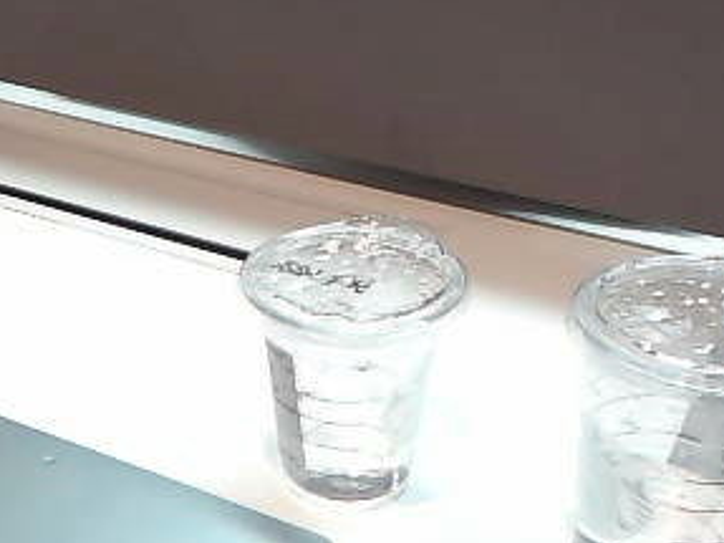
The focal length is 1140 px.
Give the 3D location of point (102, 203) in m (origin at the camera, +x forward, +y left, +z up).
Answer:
(0.788, 0.179, 0.048)

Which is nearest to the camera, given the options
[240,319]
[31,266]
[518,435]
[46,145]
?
[518,435]

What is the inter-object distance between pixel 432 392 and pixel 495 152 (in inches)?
8.73

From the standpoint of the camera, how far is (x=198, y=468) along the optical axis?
1.751 ft

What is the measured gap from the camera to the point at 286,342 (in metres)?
0.467

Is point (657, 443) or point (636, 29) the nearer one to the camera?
point (657, 443)

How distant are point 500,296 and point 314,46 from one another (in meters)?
0.223

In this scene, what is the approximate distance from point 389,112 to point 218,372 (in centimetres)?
25.9

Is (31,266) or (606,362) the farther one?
(31,266)

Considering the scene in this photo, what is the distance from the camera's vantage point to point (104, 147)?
2.872 feet

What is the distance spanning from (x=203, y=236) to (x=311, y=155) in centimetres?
12.5

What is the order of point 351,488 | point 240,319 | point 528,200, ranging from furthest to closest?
point 528,200 → point 240,319 → point 351,488

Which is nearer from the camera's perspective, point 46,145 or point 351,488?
point 351,488

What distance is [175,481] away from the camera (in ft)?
1.606

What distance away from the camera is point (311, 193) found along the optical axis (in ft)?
2.674

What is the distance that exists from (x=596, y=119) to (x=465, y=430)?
0.244m

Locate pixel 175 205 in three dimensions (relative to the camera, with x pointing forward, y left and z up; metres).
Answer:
(0.792, 0.129, 0.046)

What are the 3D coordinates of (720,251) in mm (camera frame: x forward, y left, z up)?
(727, -216, 11)

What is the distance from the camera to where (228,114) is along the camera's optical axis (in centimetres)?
85.0

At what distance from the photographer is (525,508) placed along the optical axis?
1.702ft

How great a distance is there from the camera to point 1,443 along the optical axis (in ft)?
1.666

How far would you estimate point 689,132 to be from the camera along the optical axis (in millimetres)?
702

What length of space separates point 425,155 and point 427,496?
32.3 cm
